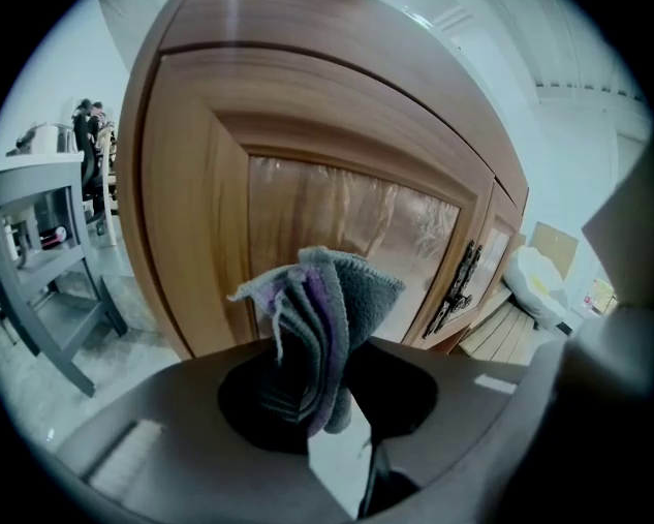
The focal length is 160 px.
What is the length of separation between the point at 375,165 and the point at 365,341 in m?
0.094

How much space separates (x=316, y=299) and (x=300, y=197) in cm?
4.9

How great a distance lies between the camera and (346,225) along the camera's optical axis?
0.088 meters

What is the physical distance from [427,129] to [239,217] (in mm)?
117

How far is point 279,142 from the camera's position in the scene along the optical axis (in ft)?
0.179

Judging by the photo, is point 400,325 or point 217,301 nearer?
point 217,301

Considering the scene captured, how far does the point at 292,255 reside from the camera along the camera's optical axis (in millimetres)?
85

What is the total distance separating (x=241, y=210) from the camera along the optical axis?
0.062 metres

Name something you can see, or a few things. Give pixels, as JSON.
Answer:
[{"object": "grey table", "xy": [49, 245]}]

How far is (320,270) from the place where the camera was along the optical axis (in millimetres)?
69

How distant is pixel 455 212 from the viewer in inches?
4.44

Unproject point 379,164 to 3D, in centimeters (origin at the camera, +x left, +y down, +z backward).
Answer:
(-2.8, -5.2, -7.3)

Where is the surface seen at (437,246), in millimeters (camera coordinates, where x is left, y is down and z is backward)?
(-101, -14, -125)

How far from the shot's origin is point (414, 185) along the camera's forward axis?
0.285 feet

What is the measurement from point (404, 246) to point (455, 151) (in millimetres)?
83

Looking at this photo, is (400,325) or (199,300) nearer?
(199,300)

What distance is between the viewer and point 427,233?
0.371 feet
